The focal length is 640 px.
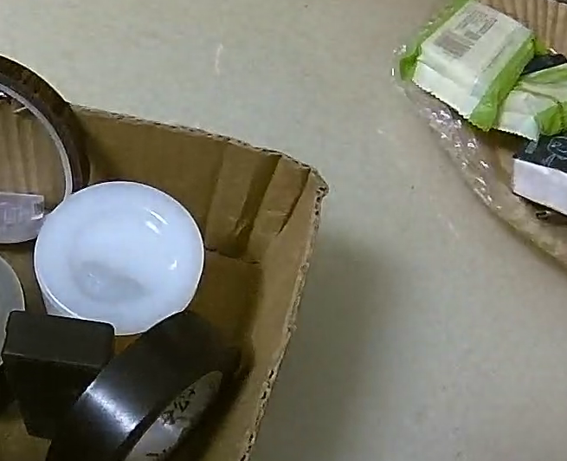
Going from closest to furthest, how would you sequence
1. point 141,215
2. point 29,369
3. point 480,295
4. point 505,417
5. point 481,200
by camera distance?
point 29,369
point 141,215
point 505,417
point 480,295
point 481,200

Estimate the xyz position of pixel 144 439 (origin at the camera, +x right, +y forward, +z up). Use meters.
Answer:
(-0.038, 0.171, -0.058)

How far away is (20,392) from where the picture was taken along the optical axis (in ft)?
0.601

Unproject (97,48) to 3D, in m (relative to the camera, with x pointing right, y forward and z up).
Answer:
(-0.095, 0.335, 0.102)

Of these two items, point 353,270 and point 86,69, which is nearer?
point 353,270

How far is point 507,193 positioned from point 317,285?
119 mm

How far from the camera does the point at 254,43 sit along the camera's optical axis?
0.361 metres

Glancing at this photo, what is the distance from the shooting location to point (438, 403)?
0.897 ft

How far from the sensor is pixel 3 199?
247 mm

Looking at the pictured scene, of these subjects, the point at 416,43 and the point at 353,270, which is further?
the point at 416,43

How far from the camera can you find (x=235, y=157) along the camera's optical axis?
0.226 m

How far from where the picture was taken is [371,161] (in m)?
0.334

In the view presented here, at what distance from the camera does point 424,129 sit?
35.6 cm

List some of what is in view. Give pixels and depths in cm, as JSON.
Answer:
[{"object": "black tape roll", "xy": [139, 415], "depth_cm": 16.5}, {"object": "black block", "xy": [57, 349], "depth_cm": 17.1}, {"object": "white bowl", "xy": [118, 258], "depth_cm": 20.1}]

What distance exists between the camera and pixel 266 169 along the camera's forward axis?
0.751 feet

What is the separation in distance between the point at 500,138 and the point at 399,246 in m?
0.092

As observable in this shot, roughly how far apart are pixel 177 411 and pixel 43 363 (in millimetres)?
41

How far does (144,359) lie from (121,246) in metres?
0.045
